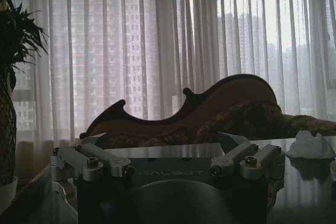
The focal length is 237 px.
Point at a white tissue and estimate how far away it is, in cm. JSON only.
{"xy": [309, 146], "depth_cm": 56.4}
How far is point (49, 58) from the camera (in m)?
2.43
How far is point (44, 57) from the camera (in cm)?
242.4
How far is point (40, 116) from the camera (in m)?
2.42
